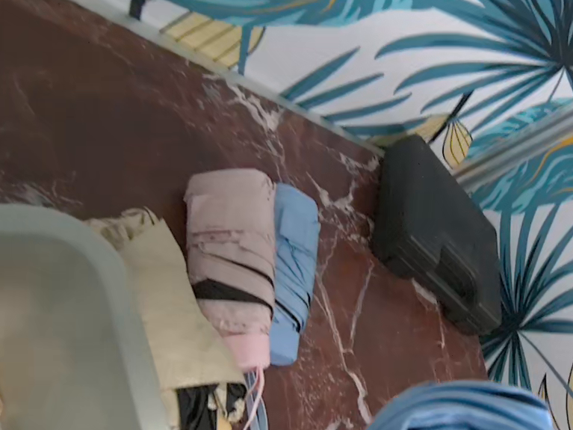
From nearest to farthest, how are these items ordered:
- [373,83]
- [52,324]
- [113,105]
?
1. [52,324]
2. [113,105]
3. [373,83]

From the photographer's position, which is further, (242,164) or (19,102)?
(242,164)

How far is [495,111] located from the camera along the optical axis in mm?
731

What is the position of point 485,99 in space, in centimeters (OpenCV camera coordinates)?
(28.3, -16.0, 70.1)

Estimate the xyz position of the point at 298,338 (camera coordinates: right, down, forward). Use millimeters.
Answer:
(12, 103, 463)

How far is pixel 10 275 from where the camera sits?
0.249m

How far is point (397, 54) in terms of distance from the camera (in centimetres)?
61.8

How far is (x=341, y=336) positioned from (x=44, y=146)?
0.940ft

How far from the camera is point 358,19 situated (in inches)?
22.48

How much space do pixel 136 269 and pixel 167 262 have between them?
0.023 metres

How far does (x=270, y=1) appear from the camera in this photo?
54.8cm

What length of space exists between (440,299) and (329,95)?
0.942 ft

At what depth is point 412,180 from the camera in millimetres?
647

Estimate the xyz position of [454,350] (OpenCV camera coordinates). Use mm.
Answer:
(235, 180, 678)

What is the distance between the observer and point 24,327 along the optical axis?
0.917ft

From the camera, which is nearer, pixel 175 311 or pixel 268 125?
pixel 175 311

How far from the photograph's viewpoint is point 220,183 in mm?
456

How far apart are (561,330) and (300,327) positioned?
463 millimetres

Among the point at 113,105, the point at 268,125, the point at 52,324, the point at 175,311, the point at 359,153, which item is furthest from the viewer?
the point at 359,153

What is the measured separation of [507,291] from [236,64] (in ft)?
1.665

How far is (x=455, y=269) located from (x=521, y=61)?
0.277 m

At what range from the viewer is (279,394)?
0.457m

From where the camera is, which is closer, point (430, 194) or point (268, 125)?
point (268, 125)
